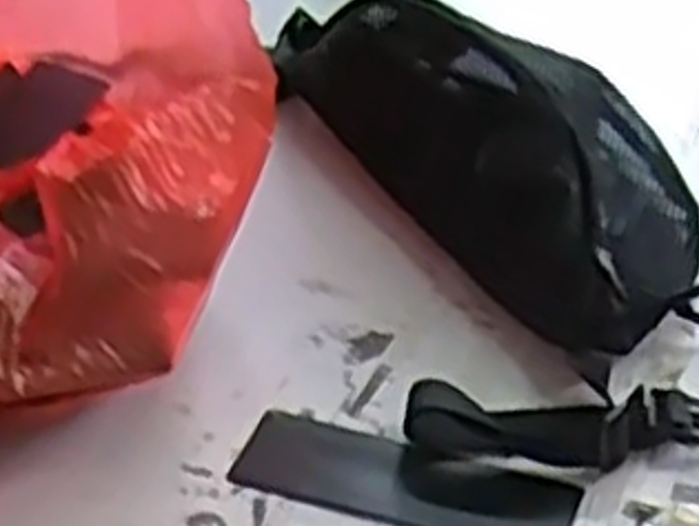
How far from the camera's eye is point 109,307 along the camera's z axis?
60.5 centimetres

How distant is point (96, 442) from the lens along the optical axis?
643 mm

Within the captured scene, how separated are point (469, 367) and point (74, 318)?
0.612ft

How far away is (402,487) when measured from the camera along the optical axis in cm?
61.1

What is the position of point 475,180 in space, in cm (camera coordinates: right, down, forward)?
(6.5, -4.2, 73.2)

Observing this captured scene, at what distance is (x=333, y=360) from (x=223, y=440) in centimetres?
7.0

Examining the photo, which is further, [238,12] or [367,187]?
[367,187]

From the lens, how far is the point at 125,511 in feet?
1.995

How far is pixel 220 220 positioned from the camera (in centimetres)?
64.0

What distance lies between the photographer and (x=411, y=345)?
0.684 metres

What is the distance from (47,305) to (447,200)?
23.5 cm

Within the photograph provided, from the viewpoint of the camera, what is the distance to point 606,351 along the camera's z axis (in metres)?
0.665

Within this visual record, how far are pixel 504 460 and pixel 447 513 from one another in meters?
0.041

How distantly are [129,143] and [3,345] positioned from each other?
101 millimetres

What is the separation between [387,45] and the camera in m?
0.770

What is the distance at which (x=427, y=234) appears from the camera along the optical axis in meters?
0.733

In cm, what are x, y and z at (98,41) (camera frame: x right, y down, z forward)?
(-13.9, -12.3, 81.7)

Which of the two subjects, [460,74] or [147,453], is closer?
[147,453]

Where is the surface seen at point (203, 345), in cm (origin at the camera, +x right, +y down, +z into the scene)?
(-6.8, 3.9, 67.6)
